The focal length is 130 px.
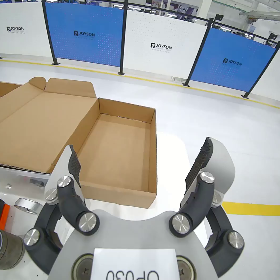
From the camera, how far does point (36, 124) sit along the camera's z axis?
318mm

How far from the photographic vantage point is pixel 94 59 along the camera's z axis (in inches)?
98.62

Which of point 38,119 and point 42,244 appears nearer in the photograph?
point 42,244

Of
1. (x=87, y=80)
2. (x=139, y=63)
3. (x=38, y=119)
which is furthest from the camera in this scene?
(x=139, y=63)

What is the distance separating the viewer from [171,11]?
6.322 ft

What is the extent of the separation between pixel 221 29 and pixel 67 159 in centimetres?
311.5

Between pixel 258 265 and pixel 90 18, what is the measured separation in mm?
3568

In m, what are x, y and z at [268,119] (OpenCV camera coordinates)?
(2.681, -0.424, 2.495)

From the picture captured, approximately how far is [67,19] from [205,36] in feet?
7.962

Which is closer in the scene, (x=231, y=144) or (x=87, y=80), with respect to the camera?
(x=231, y=144)

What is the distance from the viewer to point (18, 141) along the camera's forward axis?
272 mm

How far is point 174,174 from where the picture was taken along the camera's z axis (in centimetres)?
35.0

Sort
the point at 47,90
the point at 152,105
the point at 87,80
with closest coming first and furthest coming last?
1. the point at 47,90
2. the point at 152,105
3. the point at 87,80

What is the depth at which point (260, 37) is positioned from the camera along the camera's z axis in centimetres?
201.0

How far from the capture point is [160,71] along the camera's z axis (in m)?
2.634

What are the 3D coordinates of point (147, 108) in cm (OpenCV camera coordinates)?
(1.7, -10.7, 45.9)

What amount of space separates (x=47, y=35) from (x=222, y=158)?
132.42 inches

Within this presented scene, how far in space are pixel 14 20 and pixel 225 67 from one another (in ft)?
13.386

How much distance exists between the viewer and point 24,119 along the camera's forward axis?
32.5 centimetres

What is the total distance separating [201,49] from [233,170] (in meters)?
2.981

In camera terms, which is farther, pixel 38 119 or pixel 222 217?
pixel 38 119

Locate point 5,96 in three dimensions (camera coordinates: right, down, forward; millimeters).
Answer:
(-416, -133, 361)

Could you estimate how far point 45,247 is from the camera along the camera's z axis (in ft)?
0.190
